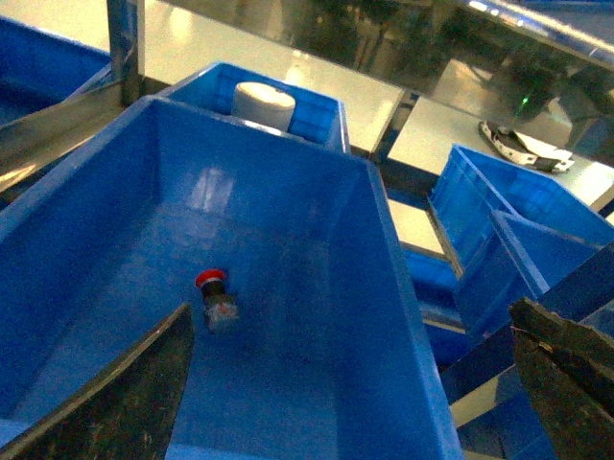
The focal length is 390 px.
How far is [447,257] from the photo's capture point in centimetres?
89.7

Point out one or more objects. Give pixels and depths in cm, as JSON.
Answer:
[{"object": "white tub", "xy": [266, 104], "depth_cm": 86.5}]

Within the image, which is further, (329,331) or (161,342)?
(329,331)

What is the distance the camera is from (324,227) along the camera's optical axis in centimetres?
66.7

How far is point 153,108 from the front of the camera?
54.3cm

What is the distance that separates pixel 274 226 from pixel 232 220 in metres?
0.07

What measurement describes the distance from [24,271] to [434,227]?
0.88 metres

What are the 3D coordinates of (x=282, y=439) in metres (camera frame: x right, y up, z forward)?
(-0.032, -0.208, 0.397)

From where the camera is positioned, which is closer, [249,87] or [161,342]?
[161,342]

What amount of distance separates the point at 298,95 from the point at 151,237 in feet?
1.89

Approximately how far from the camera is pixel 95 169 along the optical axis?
402mm

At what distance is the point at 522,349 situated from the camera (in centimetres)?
9.4

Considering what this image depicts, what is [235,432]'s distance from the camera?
15.22 inches

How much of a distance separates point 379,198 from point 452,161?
0.57 m

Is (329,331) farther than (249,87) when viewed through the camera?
No

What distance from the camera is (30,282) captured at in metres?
0.33

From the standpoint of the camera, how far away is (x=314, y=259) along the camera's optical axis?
0.64 meters

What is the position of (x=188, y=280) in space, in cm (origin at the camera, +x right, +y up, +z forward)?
(-16.9, -5.7, 52.4)
